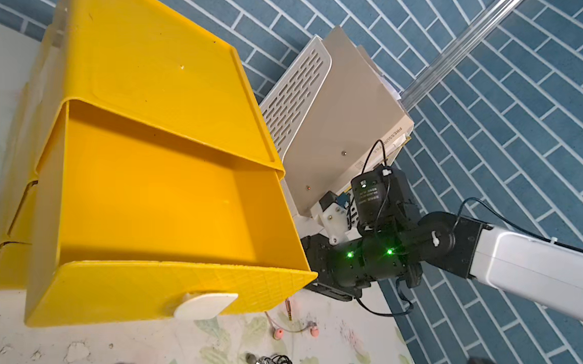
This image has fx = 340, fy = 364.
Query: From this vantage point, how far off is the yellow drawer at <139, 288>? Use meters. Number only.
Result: 0.203
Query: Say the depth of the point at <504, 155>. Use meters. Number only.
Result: 0.722
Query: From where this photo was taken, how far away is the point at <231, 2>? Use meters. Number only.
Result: 0.626
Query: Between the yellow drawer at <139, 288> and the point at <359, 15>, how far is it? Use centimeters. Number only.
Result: 68.9
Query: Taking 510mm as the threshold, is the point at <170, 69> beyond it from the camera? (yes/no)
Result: No
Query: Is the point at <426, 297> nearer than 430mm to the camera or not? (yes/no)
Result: No
